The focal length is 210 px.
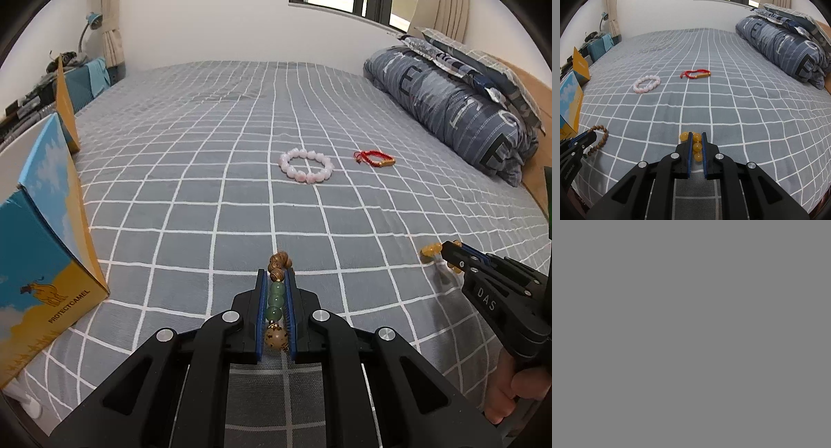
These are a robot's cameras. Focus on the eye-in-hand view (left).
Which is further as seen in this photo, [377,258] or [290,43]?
[290,43]

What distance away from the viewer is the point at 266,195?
21.2 cm

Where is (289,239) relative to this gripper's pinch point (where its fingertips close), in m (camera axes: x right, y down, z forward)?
(0.012, -0.024, 0.047)

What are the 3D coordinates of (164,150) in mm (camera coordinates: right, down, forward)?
(-164, -114, 271)

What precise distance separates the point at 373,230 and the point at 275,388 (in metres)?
0.164

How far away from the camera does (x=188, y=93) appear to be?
0.571m

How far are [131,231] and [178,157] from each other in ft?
0.435

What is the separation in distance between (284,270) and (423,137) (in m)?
0.661

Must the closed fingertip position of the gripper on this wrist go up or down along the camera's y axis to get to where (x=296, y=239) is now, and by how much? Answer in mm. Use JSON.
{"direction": "up", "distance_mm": 24}

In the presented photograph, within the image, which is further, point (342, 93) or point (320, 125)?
point (342, 93)

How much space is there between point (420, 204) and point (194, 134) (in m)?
0.360

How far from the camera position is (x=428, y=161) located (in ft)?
1.134

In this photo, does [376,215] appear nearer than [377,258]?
No

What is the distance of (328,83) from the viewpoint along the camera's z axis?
2.428 ft

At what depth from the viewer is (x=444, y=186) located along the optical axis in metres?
0.281

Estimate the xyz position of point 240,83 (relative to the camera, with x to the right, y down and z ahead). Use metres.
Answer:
(-0.132, -0.547, 0.673)

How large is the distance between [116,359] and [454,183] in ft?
1.714

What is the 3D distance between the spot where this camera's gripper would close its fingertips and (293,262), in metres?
0.036

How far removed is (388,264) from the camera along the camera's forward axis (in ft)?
0.548

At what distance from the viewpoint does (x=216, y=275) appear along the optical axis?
149mm

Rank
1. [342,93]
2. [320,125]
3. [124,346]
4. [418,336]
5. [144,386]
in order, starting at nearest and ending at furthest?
[144,386] → [124,346] → [418,336] → [320,125] → [342,93]

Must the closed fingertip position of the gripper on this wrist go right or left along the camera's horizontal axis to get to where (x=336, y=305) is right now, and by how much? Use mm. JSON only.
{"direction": "right", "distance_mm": 45}

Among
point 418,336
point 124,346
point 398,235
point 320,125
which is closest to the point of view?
point 124,346

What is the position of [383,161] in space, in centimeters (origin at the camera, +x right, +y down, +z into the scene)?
(16.7, -10.0, 28.6)

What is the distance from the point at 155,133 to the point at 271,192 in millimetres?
276

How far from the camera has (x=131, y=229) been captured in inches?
6.62

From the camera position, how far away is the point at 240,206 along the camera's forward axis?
0.652ft
